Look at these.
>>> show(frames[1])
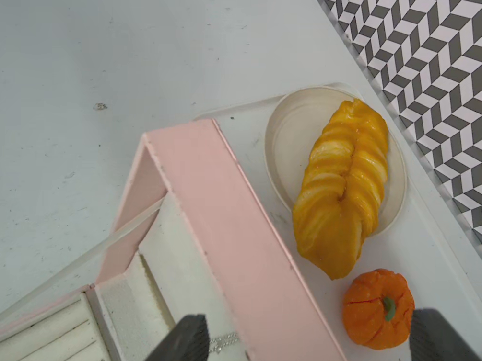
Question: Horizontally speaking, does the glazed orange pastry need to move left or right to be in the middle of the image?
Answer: left

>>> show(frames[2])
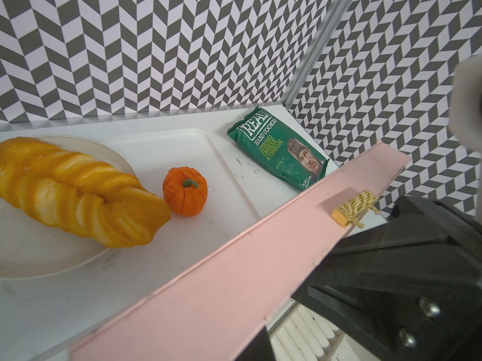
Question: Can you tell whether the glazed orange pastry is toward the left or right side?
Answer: left

